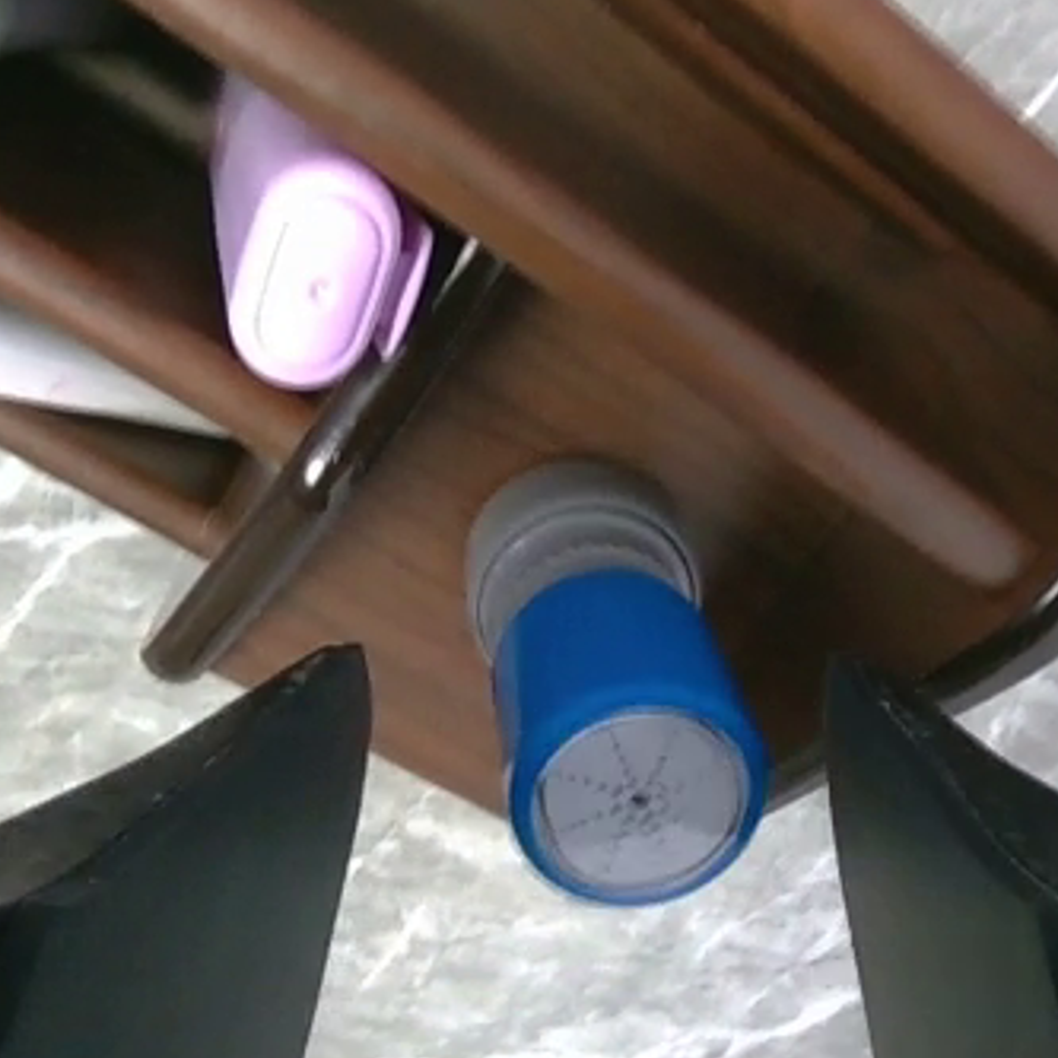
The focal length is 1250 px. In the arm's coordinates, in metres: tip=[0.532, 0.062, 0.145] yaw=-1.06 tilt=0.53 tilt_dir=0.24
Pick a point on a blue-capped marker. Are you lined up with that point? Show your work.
Blue-capped marker: pixel (633, 751)
Where the gripper would land: (589, 675)
Error right in the picture ≈ 0.003 m
Error up in the picture ≈ -0.001 m
Picture right, in the arm's axes = (cos(yaw), sin(yaw)) = (cos(-1.06), sin(-1.06)) = (0.489, -0.872)
Picture up, in the arm's axes = (-sin(yaw), cos(yaw)) = (0.872, 0.489)
Move = error right * picture right + error up * picture up = 0.003 * (0.489, -0.872) + (-0.001) * (0.872, 0.489) = (0.001, -0.003) m
New position = tip + move = (0.532, 0.062) + (0.001, -0.003) = (0.533, 0.059) m
Distance to move = sqrt(0.001^2 + (-0.003)^2) = 0.003 m
Lined up (within 0.02 m)? 0.003 < 0.02, so yes
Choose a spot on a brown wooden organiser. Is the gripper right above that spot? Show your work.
Brown wooden organiser: pixel (922, 386)
Where the gripper would land: (589, 675)
Error right in the picture ≈ 0.057 m
Error up in the picture ≈ 0.021 m
Picture right, in the arm's axes = (cos(yaw), sin(yaw)) = (cos(-1.06), sin(-1.06)) = (0.489, -0.872)
Picture up, in the arm's axes = (-sin(yaw), cos(yaw)) = (0.872, 0.489)
Move = error right * picture right + error up * picture up = 0.057 * (0.489, -0.872) + 0.021 * (0.872, 0.489) = (0.046, -0.039) m
New position = tip + move = (0.532, 0.062) + (0.046, -0.039) = (0.578, 0.023) m
Distance to move = sqrt(0.046^2 + (-0.039)^2) = 0.060 m
Lined up (within 0.02 m)? 0.060 >= 0.02, so no
